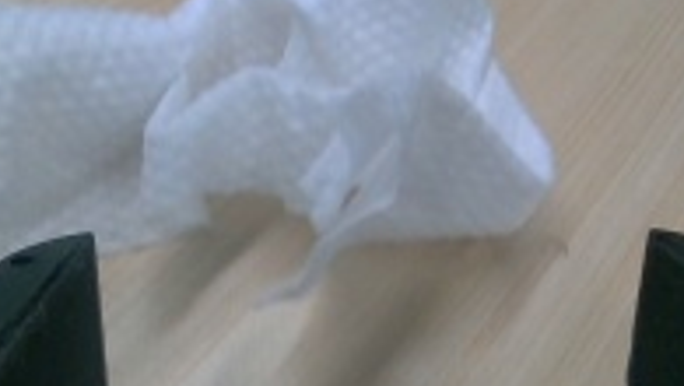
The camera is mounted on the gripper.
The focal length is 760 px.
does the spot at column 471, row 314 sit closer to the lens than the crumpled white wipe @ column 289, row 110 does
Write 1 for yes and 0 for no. 0
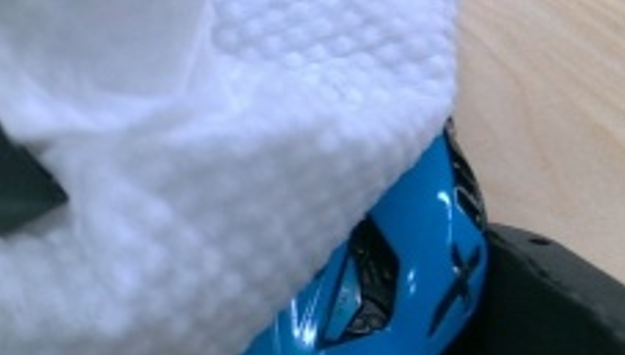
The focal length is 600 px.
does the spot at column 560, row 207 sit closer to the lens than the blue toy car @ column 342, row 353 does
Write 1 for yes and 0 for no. 0
